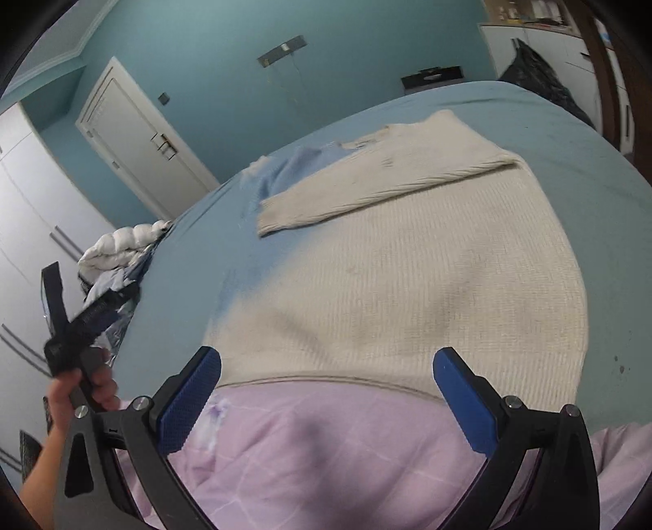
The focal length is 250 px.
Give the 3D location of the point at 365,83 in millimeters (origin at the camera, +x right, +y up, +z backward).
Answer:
(255, 1229, -1210)

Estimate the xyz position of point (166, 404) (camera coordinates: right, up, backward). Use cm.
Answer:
(-5.4, -4.3, -6.4)

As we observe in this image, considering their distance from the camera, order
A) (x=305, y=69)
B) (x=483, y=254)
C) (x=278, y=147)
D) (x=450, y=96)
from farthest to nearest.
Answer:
1. (x=278, y=147)
2. (x=305, y=69)
3. (x=450, y=96)
4. (x=483, y=254)

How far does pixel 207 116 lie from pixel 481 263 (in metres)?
1.958

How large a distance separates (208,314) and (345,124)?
662mm

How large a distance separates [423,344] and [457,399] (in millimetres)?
134

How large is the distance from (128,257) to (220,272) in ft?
2.684

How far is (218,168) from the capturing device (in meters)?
1.754

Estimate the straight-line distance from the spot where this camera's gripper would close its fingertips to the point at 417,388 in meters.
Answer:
0.114

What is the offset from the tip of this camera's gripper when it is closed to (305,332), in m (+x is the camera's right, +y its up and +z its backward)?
(-0.025, -0.027, -0.153)

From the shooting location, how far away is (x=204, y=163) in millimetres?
1717

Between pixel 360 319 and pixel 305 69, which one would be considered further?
pixel 305 69

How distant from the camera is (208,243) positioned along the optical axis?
61.4 centimetres

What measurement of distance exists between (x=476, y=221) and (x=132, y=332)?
2.855 ft

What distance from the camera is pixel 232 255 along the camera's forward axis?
1.557ft

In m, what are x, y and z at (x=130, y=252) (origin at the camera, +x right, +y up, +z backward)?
(-0.904, 0.115, -0.889)

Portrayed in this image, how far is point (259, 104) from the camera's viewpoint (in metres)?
1.359

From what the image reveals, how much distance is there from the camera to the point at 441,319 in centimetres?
21.5

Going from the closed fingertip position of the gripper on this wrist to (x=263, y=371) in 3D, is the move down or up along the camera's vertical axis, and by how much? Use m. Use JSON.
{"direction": "down", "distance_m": 0.073}

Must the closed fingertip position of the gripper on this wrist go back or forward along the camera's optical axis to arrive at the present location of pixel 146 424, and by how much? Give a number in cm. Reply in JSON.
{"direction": "back", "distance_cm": 7.6}

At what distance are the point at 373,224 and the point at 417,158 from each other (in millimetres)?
154

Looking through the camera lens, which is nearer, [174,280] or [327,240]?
[327,240]

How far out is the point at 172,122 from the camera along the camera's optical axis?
1407mm

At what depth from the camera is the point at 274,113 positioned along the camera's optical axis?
1.415 m

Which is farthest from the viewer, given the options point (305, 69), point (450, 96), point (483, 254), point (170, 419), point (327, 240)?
point (305, 69)

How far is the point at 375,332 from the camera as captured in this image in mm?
242
